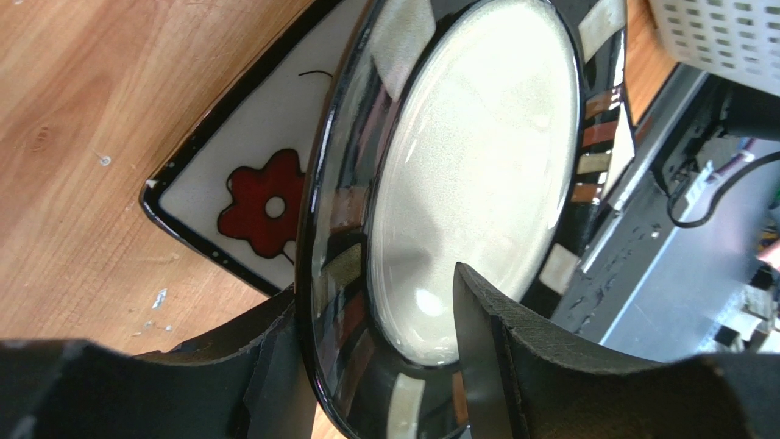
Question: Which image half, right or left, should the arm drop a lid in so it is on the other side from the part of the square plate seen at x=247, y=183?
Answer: right

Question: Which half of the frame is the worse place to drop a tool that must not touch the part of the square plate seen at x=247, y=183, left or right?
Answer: left

